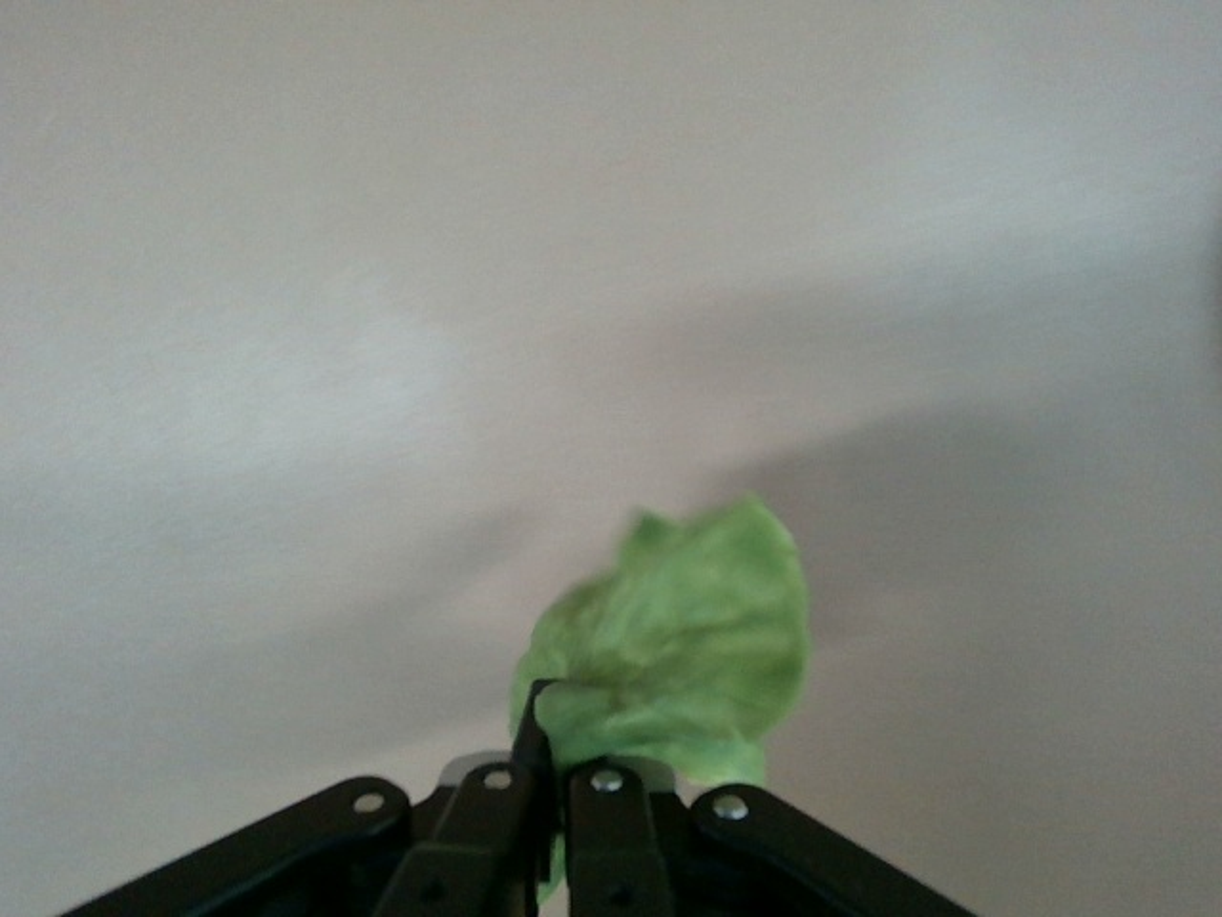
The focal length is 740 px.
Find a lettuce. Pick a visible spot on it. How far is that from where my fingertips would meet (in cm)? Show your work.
Where the fingertips would meet: pixel (570, 746), depth ≈ 16.4 cm
Lettuce: pixel (680, 639), depth ≈ 15.3 cm
Forward = object depth − fingertip depth = 15.3 − 16.4 = -1.1 cm
Right of the fingertips ≈ 2.3 cm
Down from the fingertips ≈ -2.7 cm
Distance = √(forward² + right² + down²) = √((-1.1)² + 2.3² + (-2.7)²) = 3.7 cm
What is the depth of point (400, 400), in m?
0.24
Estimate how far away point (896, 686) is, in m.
0.25
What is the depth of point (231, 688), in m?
0.25
